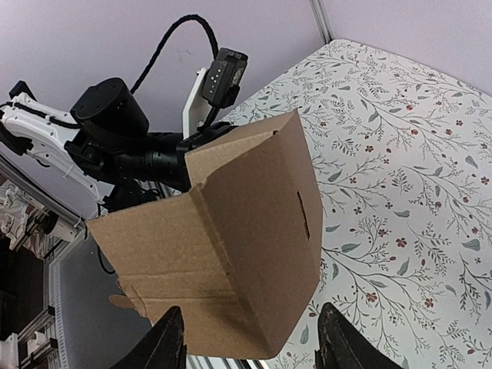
### how far should the hand go to the side and up or down to be in front of the cardboard seen at (x=227, y=250)
A) 0.009 m to the left, 0.021 m down
B) 0.009 m to the left, 0.021 m up
B

### Compute the distance along the gripper's forward axis from the finger tips to the cardboard seen at (x=227, y=250).
A) 0.017 m
B) 0.031 m
A

